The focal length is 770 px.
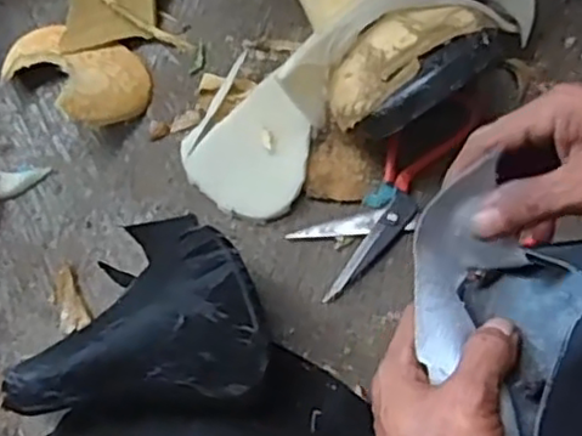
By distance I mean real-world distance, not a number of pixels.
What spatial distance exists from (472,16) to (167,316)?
0.32 m

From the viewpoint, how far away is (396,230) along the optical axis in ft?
2.05

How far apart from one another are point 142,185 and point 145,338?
14.6cm

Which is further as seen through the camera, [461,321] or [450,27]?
[450,27]

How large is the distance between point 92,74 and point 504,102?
34.4cm

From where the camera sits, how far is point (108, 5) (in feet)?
2.11

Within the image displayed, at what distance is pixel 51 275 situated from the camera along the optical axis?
2.081ft

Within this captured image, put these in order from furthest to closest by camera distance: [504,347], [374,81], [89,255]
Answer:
1. [89,255]
2. [374,81]
3. [504,347]

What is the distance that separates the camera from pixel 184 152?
64.7 centimetres

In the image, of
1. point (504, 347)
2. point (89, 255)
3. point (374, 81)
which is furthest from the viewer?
point (89, 255)

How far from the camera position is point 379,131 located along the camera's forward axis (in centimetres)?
57.7

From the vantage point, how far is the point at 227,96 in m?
0.65

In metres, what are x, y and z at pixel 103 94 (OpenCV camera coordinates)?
(-0.153, -0.101, 0.633)

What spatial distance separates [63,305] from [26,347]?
4.5cm

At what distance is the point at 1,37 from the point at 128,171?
16.6 centimetres

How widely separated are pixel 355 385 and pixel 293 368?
0.165ft

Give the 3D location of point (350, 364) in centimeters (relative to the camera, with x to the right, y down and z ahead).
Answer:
(4.7, 11.6, 60.9)

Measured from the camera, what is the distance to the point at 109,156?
0.65 m

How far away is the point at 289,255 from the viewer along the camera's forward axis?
630 millimetres

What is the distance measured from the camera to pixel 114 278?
24.75 inches

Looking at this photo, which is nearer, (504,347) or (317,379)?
(504,347)

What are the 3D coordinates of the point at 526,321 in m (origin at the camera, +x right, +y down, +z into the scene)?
(0.126, 0.055, 0.410)

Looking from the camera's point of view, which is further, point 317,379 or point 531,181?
point 317,379
